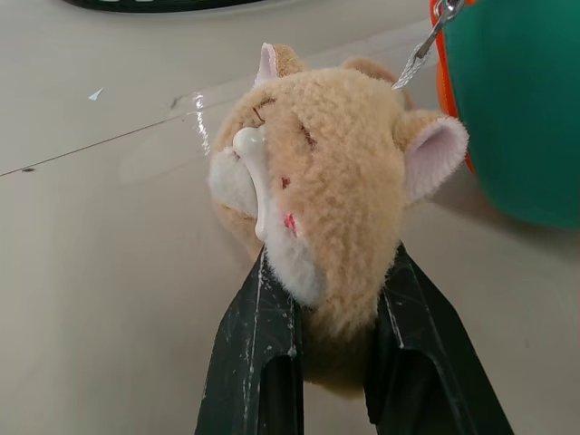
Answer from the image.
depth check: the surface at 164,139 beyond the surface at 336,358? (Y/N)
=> Y
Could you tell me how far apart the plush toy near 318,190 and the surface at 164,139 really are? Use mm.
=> 151
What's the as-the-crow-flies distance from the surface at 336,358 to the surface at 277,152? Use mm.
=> 41
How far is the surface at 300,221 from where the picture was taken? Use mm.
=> 63
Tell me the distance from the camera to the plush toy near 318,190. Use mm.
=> 63
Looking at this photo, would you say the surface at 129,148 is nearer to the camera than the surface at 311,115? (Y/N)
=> N
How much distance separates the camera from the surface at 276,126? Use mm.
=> 73
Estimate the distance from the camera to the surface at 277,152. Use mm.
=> 71
